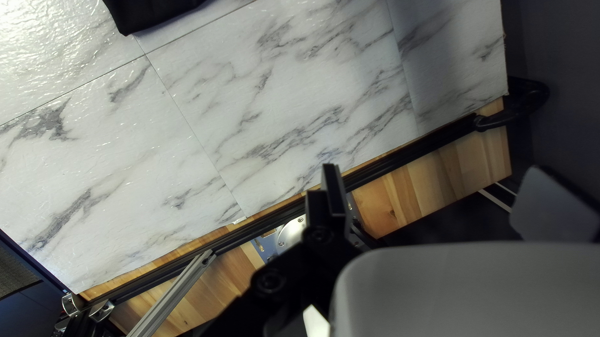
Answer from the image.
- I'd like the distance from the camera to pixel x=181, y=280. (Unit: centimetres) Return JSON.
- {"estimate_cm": 49.6}
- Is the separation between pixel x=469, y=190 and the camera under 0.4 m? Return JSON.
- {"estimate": false}
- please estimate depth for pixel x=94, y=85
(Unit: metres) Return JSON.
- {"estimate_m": 0.408}
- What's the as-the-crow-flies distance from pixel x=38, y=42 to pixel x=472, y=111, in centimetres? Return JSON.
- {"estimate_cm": 59.9}
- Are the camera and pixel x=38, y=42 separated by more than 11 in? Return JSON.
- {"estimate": true}
